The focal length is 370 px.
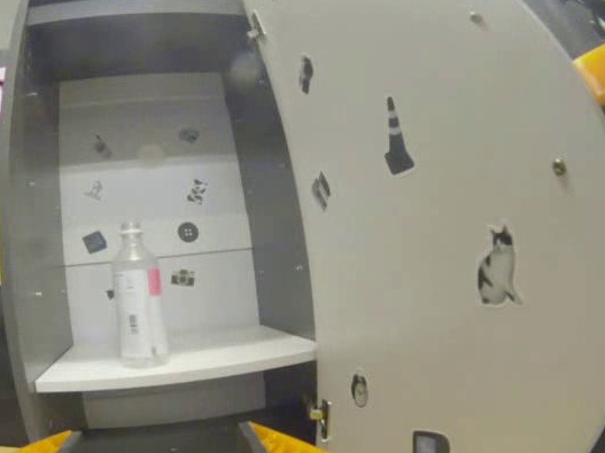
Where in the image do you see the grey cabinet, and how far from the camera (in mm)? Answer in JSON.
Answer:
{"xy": [36, 209], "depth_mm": 433}

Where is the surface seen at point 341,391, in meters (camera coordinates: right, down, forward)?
(0.062, 0.217, 0.402)

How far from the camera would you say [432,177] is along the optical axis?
0.273 metres

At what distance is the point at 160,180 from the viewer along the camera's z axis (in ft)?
2.347

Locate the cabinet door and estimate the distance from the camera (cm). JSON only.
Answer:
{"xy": [439, 209], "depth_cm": 27.0}

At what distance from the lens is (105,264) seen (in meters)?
0.631

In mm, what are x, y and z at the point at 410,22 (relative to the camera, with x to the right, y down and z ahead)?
(105, -177, 244)

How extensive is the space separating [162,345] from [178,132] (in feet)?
1.771

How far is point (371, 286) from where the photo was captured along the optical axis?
1.182ft

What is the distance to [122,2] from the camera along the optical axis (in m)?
0.462

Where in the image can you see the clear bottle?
[139,298]

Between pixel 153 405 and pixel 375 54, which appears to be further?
pixel 153 405

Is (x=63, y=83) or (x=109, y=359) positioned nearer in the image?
(x=109, y=359)

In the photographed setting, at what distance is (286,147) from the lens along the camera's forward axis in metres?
0.535

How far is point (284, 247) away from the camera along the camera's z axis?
0.589 metres

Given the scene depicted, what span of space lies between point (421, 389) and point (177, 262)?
21.82 inches

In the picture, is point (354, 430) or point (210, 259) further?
point (210, 259)

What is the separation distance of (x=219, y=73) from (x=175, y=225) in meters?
0.445

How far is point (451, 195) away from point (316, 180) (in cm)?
21.9

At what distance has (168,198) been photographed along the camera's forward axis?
713 mm
